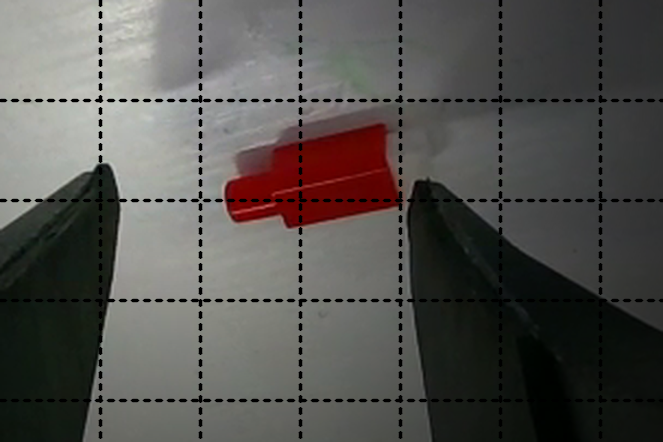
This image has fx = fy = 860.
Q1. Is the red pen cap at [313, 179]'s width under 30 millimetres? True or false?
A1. true

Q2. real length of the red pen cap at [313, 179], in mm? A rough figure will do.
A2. 33 millimetres

